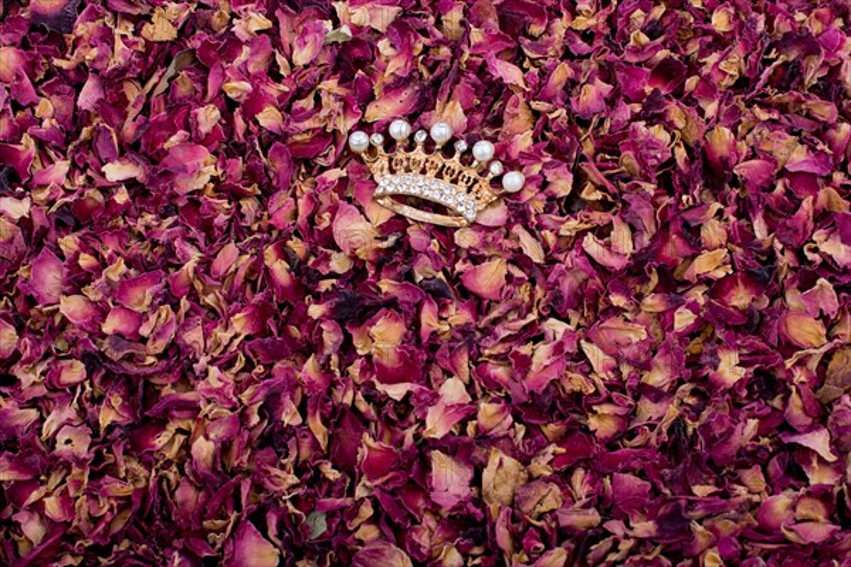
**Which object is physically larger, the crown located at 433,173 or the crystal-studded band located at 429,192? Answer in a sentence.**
The crown is bigger.

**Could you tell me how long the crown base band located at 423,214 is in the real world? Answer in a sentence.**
It measures roughly 2.7 cm.

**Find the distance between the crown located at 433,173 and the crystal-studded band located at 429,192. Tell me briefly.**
About 0.6 cm.

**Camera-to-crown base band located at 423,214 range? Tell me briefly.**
46.9 cm.

